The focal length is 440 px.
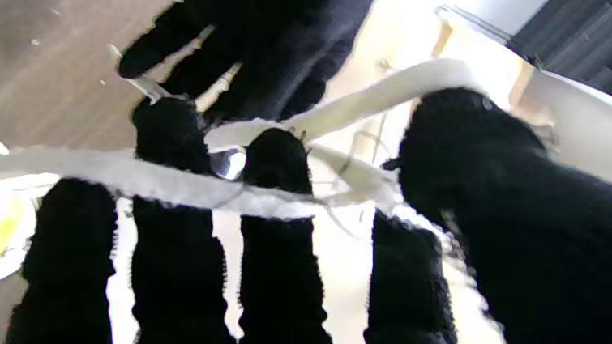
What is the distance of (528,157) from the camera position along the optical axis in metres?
0.07

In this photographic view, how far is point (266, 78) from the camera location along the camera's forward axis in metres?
0.18

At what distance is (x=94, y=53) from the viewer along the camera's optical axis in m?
0.36

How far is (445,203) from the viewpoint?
0.232 ft

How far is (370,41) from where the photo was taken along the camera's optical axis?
907 mm

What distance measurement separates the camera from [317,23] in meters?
0.17

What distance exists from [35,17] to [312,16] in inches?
7.69

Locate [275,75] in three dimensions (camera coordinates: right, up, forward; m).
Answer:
(-0.013, 0.039, 0.177)

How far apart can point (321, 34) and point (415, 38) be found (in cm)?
81.9

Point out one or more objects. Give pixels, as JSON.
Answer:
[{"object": "lace strand", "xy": [151, 180]}]

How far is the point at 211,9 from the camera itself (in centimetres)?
19.8

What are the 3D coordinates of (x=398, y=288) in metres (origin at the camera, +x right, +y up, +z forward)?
(0.021, -0.027, 0.109)

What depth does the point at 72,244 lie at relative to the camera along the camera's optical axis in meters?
0.09
